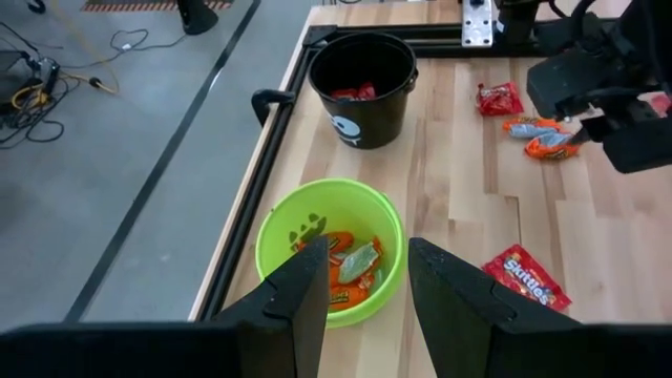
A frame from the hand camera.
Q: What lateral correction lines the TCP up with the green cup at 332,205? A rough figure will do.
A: left by 2 centimetres
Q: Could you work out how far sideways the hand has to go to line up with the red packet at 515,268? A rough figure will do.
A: right by 19 centimetres
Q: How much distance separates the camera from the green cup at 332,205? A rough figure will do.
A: 40 centimetres
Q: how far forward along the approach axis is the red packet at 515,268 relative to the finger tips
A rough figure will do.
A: 24 centimetres
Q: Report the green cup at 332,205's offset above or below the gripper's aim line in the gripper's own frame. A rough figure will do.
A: down by 10 centimetres
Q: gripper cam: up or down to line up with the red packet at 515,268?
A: down
